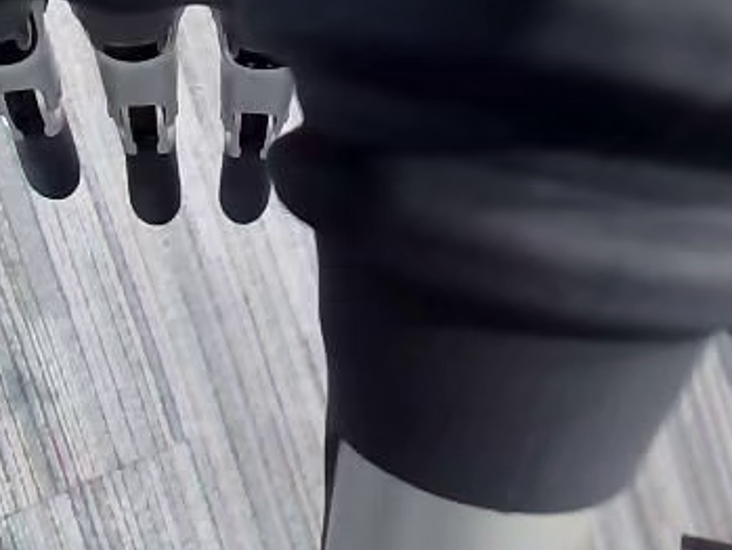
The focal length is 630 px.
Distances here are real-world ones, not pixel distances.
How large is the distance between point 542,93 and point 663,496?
82.1cm

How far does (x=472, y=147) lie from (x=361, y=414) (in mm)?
30

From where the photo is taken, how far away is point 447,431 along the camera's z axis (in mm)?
64

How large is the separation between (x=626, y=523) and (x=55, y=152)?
713 millimetres

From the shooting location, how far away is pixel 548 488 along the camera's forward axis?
68 millimetres

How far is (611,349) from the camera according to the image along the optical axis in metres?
0.063

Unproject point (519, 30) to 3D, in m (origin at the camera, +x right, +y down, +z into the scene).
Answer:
(0.012, -0.019, 0.053)

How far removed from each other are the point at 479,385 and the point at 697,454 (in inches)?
34.74

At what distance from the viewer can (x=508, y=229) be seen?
0.184ft

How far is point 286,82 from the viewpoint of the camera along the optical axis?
13.4 centimetres

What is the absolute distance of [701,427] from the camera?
851 millimetres

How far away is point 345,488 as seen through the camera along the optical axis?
0.075 metres

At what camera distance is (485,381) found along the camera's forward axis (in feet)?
0.204

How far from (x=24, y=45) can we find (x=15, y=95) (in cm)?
2.3

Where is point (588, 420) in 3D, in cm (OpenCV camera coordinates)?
(2.2, 1.4, 6.6)

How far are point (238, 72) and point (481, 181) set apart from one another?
0.089 meters

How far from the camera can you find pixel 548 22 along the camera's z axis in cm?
5.3

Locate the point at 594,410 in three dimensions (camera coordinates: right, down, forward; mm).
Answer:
(22, 13, 65)
